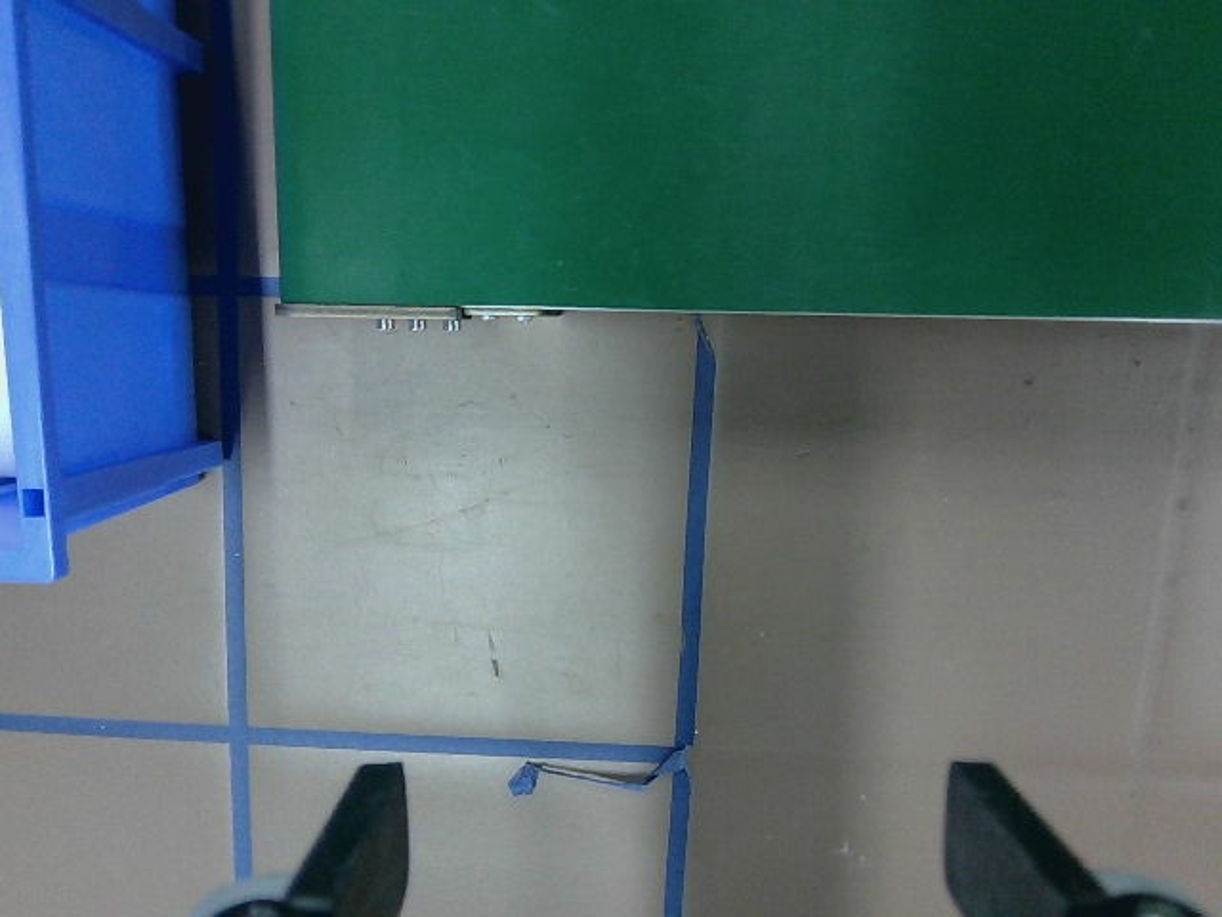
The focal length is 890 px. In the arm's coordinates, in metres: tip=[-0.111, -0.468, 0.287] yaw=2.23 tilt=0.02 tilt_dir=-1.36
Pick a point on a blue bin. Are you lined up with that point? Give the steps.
Blue bin: at (100, 440)
Where the gripper would land: (654, 513)
Gap right in the image ~ -0.228 m
Gap up in the image ~ 0.049 m
Image right, in the arm's axes = (cos(yaw), sin(yaw)) = (cos(2.23), sin(2.23)) = (-0.612, 0.790)
Image up, in the arm's axes = (-sin(yaw), cos(yaw)) = (-0.790, -0.612)
Move = gap right * image right + gap up * image up = -0.228 * (-0.612, 0.790) + 0.049 * (-0.790, -0.612) = (0.101, -0.210) m
Goal = tip + move = (-0.111, -0.468) + (0.101, -0.210) = (-0.010, -0.678) m
Length of the move = sqrt(0.101**2 + (-0.210)**2) = 0.233 m
Lined up (within 0.02 m)? 0.233 >= 0.02, so no
